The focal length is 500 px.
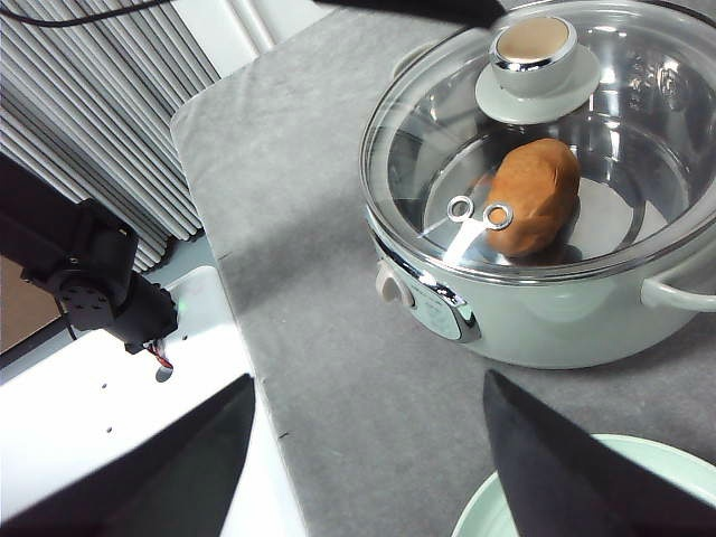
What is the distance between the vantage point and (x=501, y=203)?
1.129 ft

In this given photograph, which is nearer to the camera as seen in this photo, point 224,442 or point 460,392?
point 224,442

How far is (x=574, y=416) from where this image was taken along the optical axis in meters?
0.350

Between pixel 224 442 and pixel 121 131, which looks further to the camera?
pixel 121 131

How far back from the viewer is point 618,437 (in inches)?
12.22

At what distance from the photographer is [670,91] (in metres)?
0.339

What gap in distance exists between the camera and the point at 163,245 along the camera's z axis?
5.867 ft

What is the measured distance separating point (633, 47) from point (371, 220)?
8.42 inches

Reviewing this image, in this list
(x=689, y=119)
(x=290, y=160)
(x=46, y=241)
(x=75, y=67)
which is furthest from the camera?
(x=75, y=67)

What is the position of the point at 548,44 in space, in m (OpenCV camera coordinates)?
(0.097, -0.119, 0.272)

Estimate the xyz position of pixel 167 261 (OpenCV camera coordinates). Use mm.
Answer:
(-714, -21, 1809)

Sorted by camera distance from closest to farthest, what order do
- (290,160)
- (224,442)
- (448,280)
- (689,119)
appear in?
(224,442) < (448,280) < (689,119) < (290,160)

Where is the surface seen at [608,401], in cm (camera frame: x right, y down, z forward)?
(16.5, 9.2, 34.9)

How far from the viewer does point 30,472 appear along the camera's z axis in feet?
1.566

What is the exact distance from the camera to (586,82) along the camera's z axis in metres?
0.281

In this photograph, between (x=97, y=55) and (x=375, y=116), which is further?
(x=97, y=55)

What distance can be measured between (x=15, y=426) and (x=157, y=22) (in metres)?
1.097

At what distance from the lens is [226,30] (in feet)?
4.413

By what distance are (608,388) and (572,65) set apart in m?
0.216

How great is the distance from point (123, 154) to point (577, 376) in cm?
148.1

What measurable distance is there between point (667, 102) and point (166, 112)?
138.9 centimetres

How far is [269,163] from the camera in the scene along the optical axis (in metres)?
0.610

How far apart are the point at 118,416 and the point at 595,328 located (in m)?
0.424
